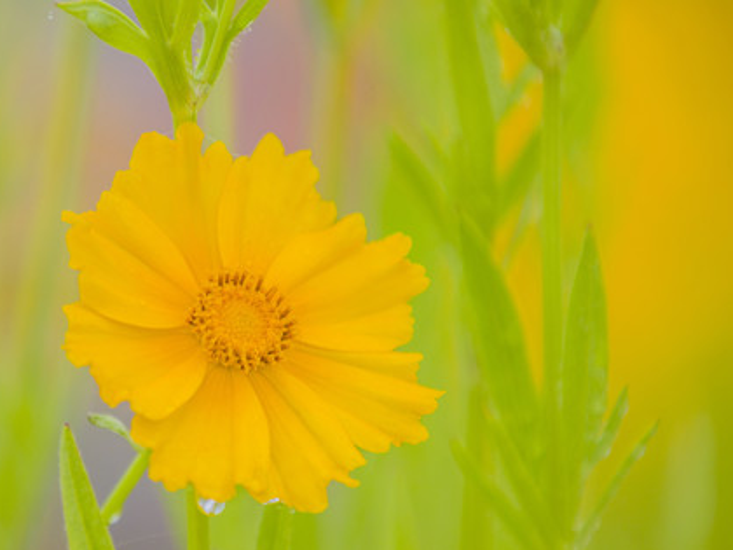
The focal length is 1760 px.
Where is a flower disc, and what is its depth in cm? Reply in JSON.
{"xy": [243, 320], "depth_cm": 23.2}
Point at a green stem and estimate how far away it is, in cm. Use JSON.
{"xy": [552, 238], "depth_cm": 26.4}
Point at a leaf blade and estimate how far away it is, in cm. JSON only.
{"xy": [585, 357], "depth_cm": 26.7}
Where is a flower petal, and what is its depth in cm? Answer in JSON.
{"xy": [369, 393], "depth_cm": 22.6}
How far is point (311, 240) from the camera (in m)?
0.225
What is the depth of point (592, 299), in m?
0.266
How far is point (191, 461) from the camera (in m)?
0.214
